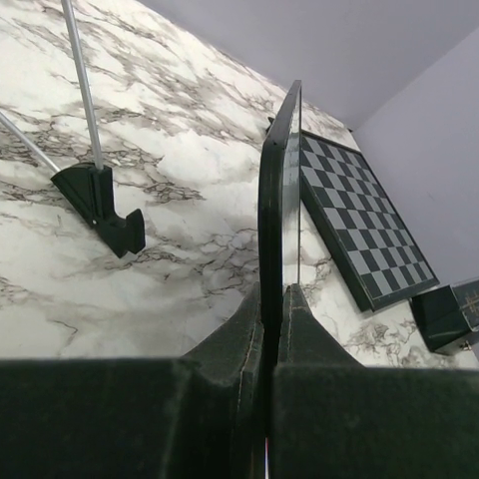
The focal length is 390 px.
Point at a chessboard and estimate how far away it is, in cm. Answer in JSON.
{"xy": [384, 268], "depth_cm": 58.6}
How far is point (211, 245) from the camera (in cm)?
36.7
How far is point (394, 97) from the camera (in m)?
0.928
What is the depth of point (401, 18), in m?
0.737
